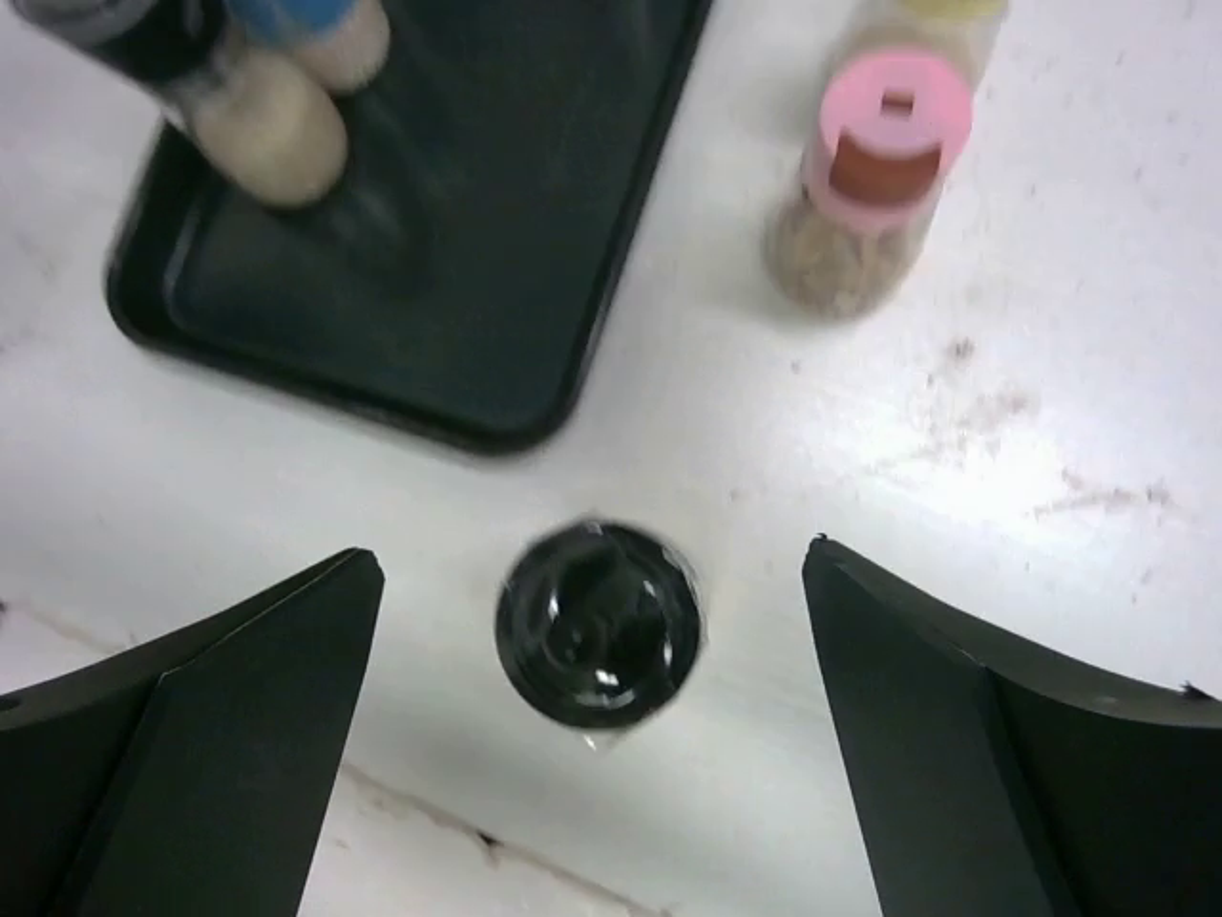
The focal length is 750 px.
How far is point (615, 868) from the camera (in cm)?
31.4
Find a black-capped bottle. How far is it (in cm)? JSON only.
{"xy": [598, 625], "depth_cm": 21.1}
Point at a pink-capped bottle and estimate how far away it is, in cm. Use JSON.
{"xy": [869, 163], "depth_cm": 23.2}
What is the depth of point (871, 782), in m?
0.112
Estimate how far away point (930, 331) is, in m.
0.327
